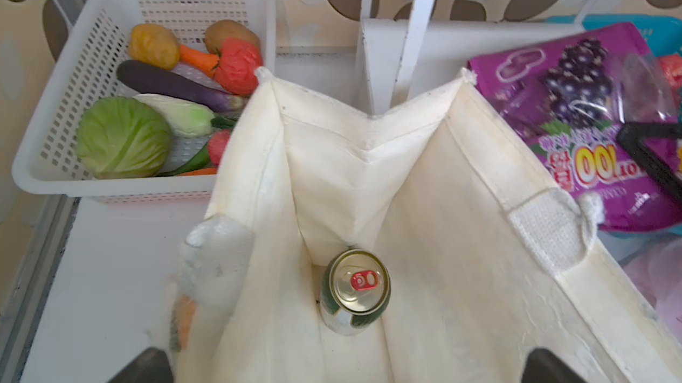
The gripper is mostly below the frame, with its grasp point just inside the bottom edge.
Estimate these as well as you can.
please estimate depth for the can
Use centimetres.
32.5 cm.
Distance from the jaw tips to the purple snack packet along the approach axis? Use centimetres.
21.7 cm.
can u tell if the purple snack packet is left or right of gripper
Right.
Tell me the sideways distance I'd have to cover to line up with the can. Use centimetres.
Right 0.9 cm.
